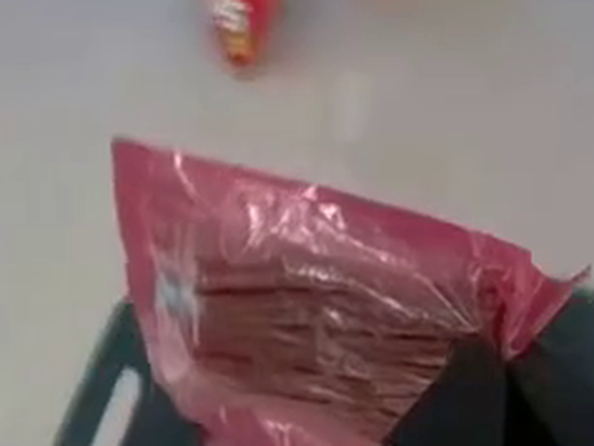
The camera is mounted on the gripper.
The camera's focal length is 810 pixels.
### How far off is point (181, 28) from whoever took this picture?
41.7 centimeters

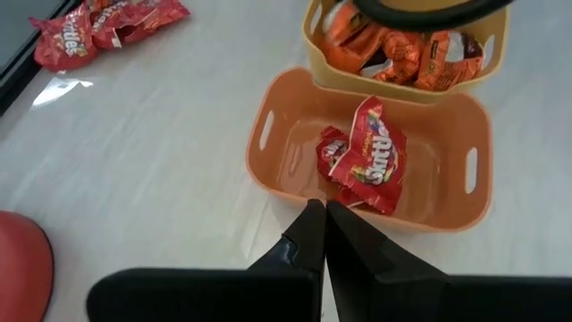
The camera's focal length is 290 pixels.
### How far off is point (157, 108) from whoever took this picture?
29.2 centimeters

